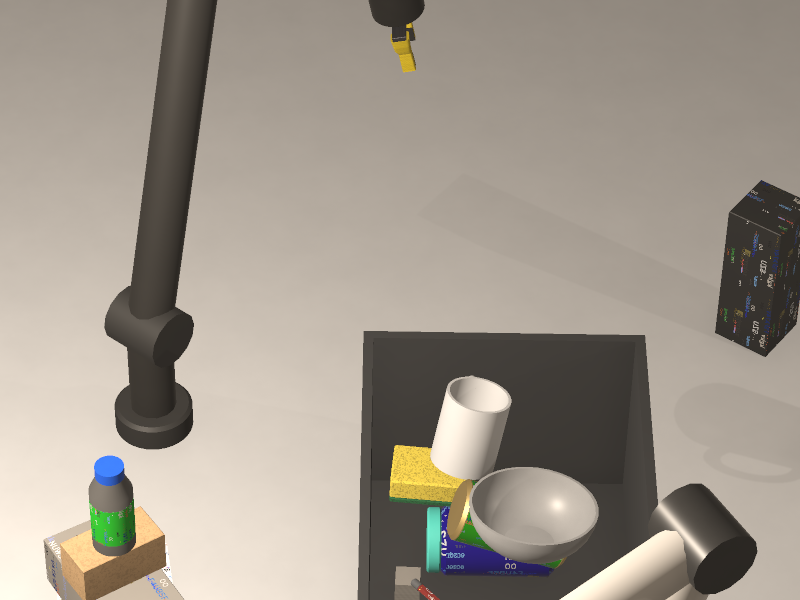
Is the camera closer to the bowl @ (532,514) than to pixel (375,89)?
Answer:
yes
Please determine whether pixel (69,176) is closer to the camera than pixel (132,589).
Answer:
no
depth from camera for the box @ (761,270)
Answer in meters.
Answer:
3.48 m
